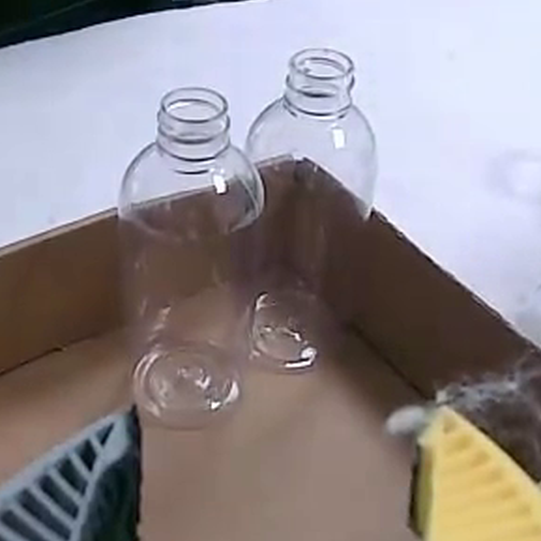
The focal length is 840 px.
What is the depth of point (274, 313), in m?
0.322
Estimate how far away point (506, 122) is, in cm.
43.6
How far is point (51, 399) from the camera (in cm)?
29.6
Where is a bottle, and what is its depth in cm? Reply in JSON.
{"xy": [190, 206], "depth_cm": 23.9}
